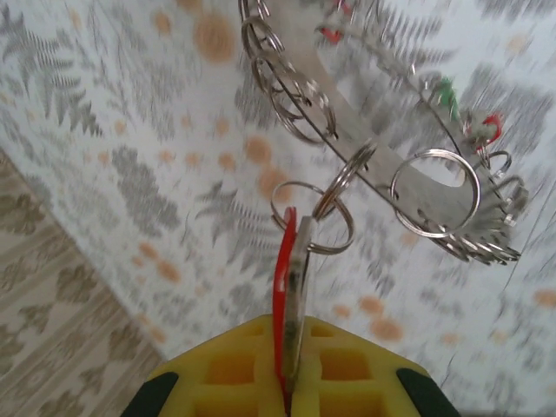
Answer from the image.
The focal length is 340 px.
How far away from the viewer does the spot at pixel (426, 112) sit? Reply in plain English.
0.264 metres or so.
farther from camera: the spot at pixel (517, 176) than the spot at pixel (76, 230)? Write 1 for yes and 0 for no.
0
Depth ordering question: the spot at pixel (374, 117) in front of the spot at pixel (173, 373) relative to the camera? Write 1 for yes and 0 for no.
0
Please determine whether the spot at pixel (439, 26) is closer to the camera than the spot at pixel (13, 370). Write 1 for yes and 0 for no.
1
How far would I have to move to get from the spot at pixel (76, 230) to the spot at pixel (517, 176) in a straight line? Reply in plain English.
0.565 metres
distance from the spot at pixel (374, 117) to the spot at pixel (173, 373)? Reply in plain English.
I get 0.261 metres.
